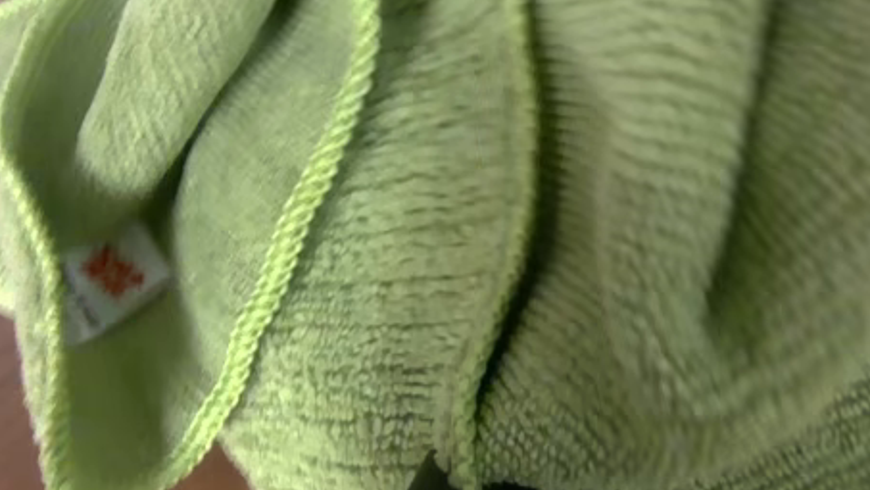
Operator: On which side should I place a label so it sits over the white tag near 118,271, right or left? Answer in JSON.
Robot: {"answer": "left"}
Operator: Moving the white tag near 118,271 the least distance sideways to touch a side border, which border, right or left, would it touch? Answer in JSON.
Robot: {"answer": "left"}
